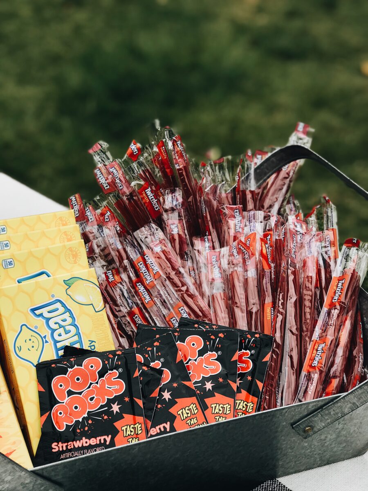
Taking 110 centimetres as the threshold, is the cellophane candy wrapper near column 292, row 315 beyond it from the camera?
nope
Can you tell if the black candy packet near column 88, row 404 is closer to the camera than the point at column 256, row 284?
yep
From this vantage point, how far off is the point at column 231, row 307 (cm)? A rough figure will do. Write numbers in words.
seventy-five centimetres
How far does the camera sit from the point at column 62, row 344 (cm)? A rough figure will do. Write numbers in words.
sixty-eight centimetres
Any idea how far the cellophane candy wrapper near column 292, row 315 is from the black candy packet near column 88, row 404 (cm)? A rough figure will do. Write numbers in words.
twenty-one centimetres
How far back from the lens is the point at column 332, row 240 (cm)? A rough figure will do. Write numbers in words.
seventy-seven centimetres
